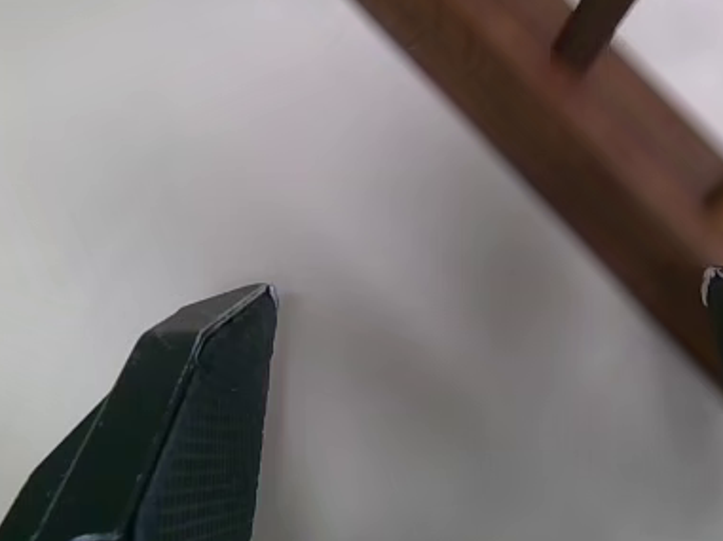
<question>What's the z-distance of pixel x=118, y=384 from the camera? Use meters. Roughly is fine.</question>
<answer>0.07 m.</answer>
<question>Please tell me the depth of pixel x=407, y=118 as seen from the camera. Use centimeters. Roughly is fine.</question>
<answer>13 cm.</answer>
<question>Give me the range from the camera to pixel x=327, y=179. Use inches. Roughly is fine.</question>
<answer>5 in.</answer>
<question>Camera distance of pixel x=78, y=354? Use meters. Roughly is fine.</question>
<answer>0.10 m.</answer>
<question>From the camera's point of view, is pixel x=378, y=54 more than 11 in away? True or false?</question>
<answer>False.</answer>
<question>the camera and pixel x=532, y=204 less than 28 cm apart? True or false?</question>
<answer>True.</answer>
